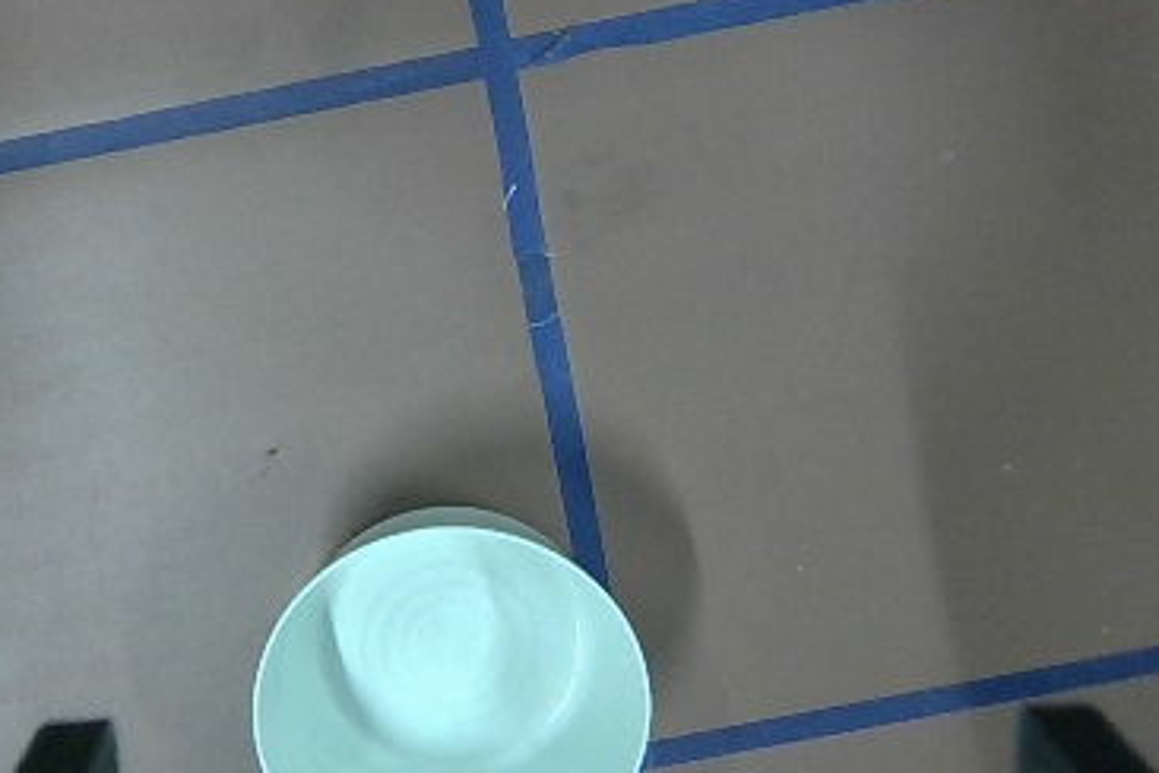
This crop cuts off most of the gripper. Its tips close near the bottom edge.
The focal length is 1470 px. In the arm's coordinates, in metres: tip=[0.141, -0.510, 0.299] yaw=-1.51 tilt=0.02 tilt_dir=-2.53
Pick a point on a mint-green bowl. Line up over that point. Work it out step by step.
Mint-green bowl: pixel (451, 698)
Where the gripper would land: (481, 280)
Gap right in the picture ~ -0.013 m
Gap up in the picture ~ -0.139 m
Picture right, in the arm's axes = (cos(yaw), sin(yaw)) = (cos(-1.51), sin(-1.51)) = (0.061, -0.998)
Picture up, in the arm's axes = (-sin(yaw), cos(yaw)) = (0.998, 0.061)
Move = gap right * picture right + gap up * picture up = -0.013 * (0.061, -0.998) + (-0.139) * (0.998, 0.061) = (-0.140, 0.004) m
New position = tip + move = (0.141, -0.510) + (-0.140, 0.004) = (0.001, -0.506) m
Distance to move = sqrt((-0.140)**2 + 0.004**2) = 0.140 m
Lined up before the move (within 0.02 m)? 0.140 >= 0.02, so no
